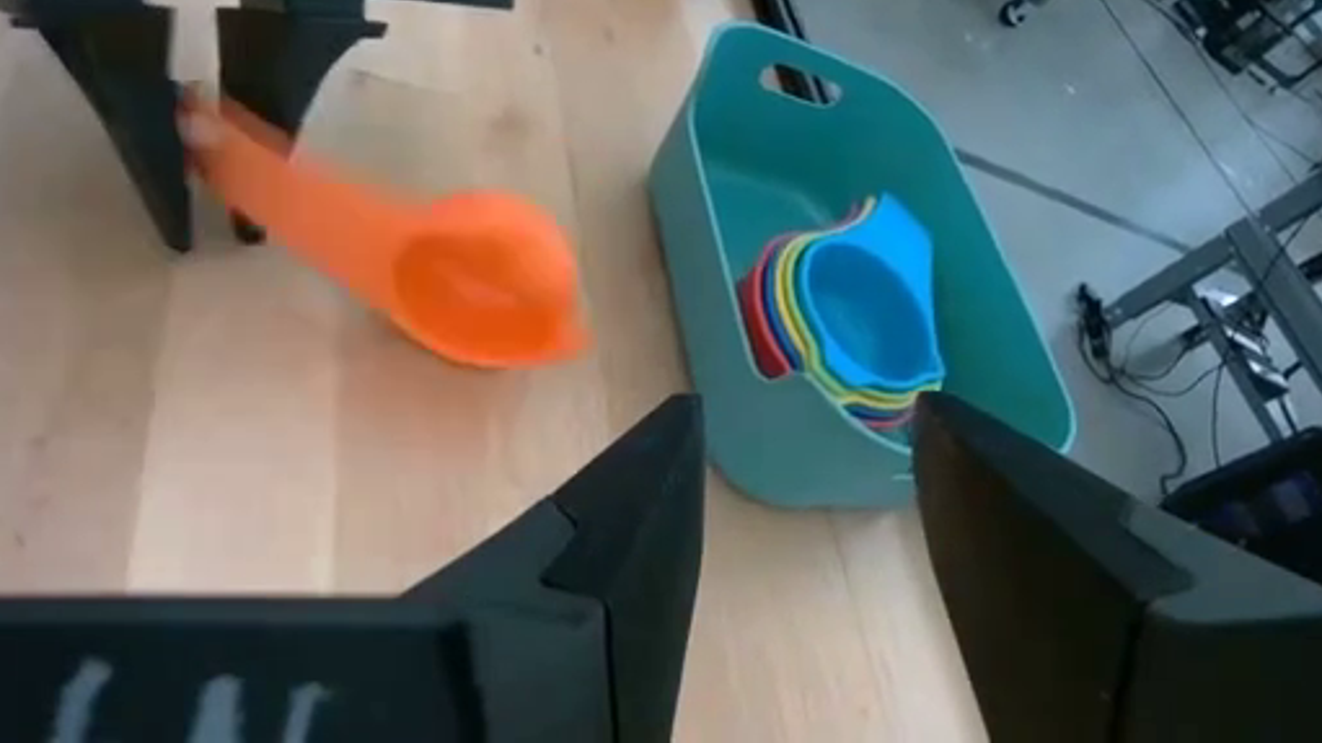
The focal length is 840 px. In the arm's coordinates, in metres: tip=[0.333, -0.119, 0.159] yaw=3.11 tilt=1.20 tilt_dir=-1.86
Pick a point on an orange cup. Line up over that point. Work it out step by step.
Orange cup: pixel (477, 283)
Where the gripper would land: (401, 739)
Error right in the image ≈ -0.024 m, after correcting for the viewing angle (in raw pixels, the point is right of the landing spot)
Error up in the image ≈ 0.098 m
Image right, in the arm's axes = (cos(yaw), sin(yaw)) = (cos(3.11), sin(3.11)) = (-1.000, 0.032)
Image up, in the arm's axes = (-sin(yaw), cos(yaw)) = (-0.032, -1.000)
Move = error right × image right + error up × image up = -0.024 × (-1.000, 0.032) + 0.098 × (-0.032, -1.000) = (0.021, -0.099) m
New position = tip + move = (0.333, -0.119) + (0.021, -0.099) = (0.354, -0.218) m
Length of the move = √(0.021² + (-0.099)²) = 0.101 m
Lined up already (within 0.02 m)? 0.101 ≥ 0.02, so no
